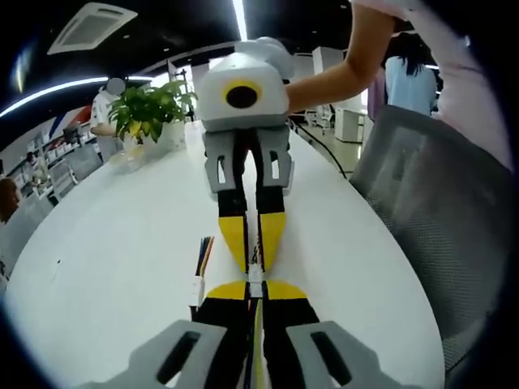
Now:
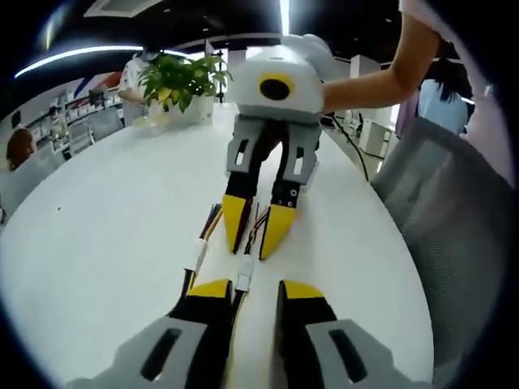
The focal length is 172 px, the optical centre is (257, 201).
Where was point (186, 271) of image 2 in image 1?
[191, 307]
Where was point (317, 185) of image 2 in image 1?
[296, 195]
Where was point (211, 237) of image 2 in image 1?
[206, 272]
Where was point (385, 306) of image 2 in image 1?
[379, 299]
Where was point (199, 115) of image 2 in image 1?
[172, 142]
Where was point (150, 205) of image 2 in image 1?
[143, 246]
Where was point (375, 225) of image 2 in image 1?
[358, 223]
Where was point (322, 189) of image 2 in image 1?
[301, 197]
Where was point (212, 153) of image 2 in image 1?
[191, 181]
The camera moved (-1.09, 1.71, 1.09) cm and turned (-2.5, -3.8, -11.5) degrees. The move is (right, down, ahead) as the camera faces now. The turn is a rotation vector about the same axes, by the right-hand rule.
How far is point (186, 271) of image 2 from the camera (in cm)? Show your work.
Same point in image 1: (191, 307)
Lens distortion: too large to triangulate
Depth by eye: about 12.6 cm
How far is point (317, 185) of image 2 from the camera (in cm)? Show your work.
Same point in image 1: (296, 195)
Lens distortion: small
Corrected for the turn = (296, 195) rotated by (2.5, 3.8, 11.5) degrees = (309, 197)
Shift in y = 197 - 185 = 12 px
Pixels from centre = 197 - 201 = -4 px
Depth = (focal length * move down - pixels from centre * move ahead) / shift = (172 * 1.71 - (-4) * 1.09) / 12 = (294.12 - (-4.36)) / 12 = 298.48 / 12 = 24.9 cm
